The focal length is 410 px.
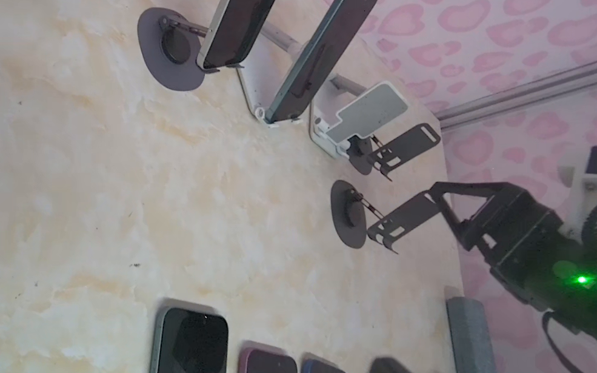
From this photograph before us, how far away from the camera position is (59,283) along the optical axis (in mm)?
246

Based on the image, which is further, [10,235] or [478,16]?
[478,16]

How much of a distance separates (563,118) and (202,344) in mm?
823

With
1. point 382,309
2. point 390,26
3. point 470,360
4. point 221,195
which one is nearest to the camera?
point 221,195

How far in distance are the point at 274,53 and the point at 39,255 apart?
0.365m

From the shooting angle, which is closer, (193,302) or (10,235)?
(10,235)

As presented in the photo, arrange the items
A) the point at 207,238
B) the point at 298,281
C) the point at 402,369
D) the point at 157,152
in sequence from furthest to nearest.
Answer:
the point at 298,281, the point at 207,238, the point at 157,152, the point at 402,369

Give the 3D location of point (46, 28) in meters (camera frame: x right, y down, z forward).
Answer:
(-0.191, -0.113, 0.266)

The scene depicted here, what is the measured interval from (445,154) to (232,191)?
70.7 cm

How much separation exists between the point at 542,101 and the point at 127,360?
0.900 meters

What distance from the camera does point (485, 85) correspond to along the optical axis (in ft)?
3.055

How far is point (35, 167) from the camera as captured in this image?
24.3 cm

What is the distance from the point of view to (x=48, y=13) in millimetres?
270

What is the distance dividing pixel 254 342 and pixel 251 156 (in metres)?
0.173

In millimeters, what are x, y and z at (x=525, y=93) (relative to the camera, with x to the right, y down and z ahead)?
(407, -173, 926)

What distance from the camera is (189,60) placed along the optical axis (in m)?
0.392

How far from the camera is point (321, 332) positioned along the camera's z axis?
480mm

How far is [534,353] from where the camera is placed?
0.827m

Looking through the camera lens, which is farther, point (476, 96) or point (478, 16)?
point (476, 96)

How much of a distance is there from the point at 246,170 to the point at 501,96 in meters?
0.692

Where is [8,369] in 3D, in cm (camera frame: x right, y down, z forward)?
(-16.9, 10.4, 21.3)

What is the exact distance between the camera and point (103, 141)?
29.4cm

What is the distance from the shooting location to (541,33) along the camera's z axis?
0.815 m
